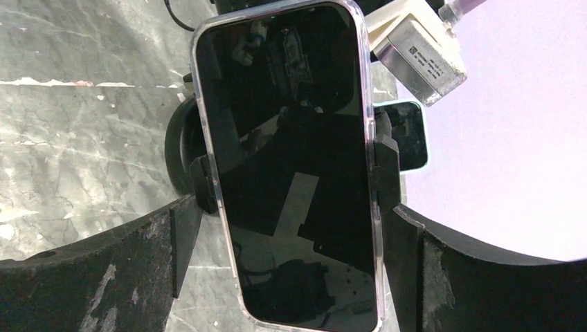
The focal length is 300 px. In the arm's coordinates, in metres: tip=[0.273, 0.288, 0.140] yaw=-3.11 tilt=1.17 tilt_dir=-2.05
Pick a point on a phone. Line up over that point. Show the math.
Phone: pixel (282, 60)
Spot straight below the gripper: (287, 202)
Offset right in the picture: about -0.031 m
Offset up in the picture: about 0.055 m
Picture right, in the arm's axes = (cos(yaw), sin(yaw)) = (cos(-3.11), sin(-3.11)) = (-1.000, -0.032)
Picture up, in the arm's axes = (-sin(yaw), cos(yaw)) = (0.032, -1.000)
Move = offset right * picture right + offset up * picture up = -0.031 * (-1.000, -0.032) + 0.055 * (0.032, -1.000) = (0.033, -0.054) m
Target = tip + move = (0.273, 0.288) + (0.033, -0.054) = (0.306, 0.234) m
Distance to move = sqrt(0.033^2 + (-0.054)^2) = 0.063 m
Lined up already (within 0.02 m)? 0.063 >= 0.02, so no
